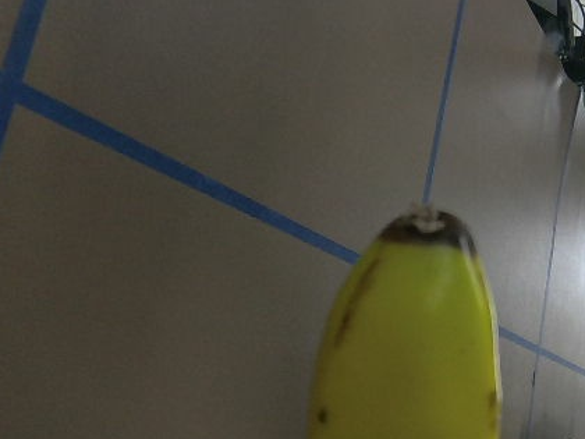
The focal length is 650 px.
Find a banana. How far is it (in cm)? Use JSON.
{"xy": [404, 411], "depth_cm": 11.1}
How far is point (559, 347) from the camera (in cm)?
98.2
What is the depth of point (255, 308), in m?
0.42
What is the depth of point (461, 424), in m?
0.11
